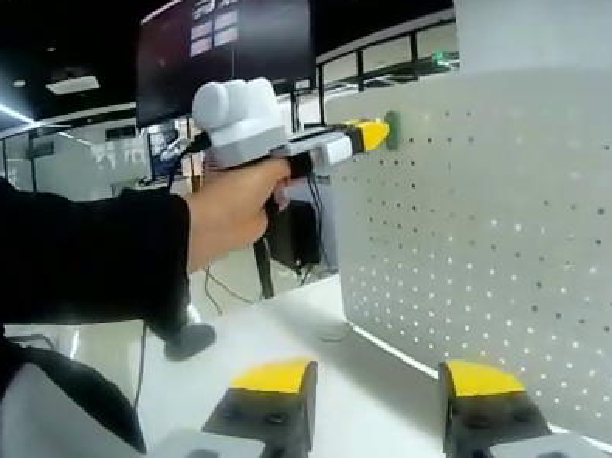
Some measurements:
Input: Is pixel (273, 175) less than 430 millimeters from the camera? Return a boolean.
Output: True
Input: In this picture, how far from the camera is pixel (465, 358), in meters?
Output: Estimated at 0.334 meters.
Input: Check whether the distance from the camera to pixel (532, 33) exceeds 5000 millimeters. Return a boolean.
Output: False
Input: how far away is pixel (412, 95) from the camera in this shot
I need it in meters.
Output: Close to 0.315 meters.
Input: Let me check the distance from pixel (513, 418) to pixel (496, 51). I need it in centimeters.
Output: My estimate is 301.1 centimeters.
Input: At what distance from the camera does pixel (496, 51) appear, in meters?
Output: It's about 2.139 meters away.
